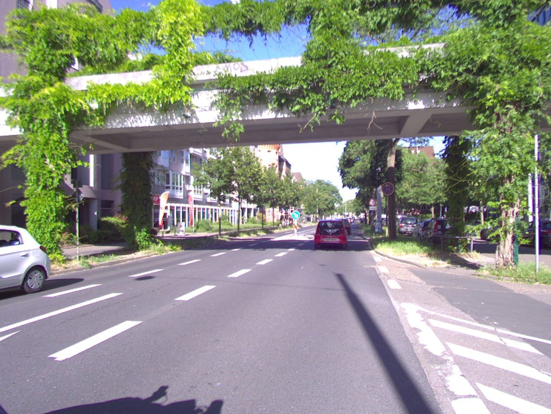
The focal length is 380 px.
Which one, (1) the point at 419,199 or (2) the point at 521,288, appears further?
(1) the point at 419,199

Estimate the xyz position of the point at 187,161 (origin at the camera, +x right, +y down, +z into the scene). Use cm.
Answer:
(-1046, -528, 4543)

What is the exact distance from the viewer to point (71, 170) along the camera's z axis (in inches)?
509

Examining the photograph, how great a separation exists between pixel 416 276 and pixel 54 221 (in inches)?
460

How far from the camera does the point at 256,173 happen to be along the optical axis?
1262 inches

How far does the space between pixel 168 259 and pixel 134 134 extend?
19.6 ft

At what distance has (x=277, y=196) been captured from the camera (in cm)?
4602

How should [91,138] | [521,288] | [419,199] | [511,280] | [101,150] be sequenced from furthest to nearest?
[419,199], [101,150], [91,138], [511,280], [521,288]

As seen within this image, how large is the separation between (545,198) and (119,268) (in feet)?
45.5

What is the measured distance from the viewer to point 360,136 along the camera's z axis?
48.9 ft

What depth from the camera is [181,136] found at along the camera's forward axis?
16341 mm

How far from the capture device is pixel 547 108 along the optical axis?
32.2 ft

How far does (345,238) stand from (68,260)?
39.8 feet

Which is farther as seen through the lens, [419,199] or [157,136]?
[419,199]

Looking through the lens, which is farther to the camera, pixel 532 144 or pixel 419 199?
pixel 419 199

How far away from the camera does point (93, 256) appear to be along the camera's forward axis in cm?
1692

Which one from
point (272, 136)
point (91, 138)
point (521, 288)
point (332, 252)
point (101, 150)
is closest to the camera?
point (521, 288)

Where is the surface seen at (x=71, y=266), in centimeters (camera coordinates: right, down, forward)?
(-488, 139, 916)

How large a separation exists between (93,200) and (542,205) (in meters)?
25.0

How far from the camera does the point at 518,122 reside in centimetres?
982

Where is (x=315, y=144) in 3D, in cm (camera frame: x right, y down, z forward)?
(168, -251, 1574)

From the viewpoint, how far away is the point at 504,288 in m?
8.89

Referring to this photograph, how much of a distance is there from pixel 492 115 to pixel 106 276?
11962mm
